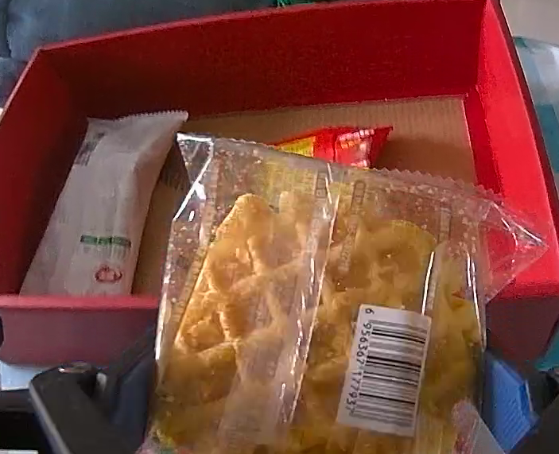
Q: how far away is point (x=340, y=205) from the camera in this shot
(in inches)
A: 5.0 inches
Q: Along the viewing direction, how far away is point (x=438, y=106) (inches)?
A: 13.5 inches
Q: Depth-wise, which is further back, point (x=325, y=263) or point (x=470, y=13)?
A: point (x=470, y=13)
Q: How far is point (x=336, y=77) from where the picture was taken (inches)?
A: 13.7 inches
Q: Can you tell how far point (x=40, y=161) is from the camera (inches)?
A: 13.5 inches
